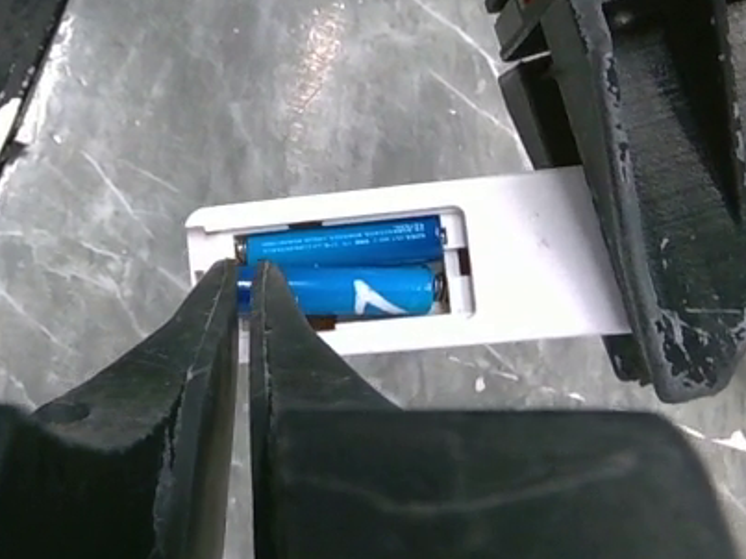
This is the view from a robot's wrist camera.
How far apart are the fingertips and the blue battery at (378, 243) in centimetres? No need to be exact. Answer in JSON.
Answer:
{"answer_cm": 3}
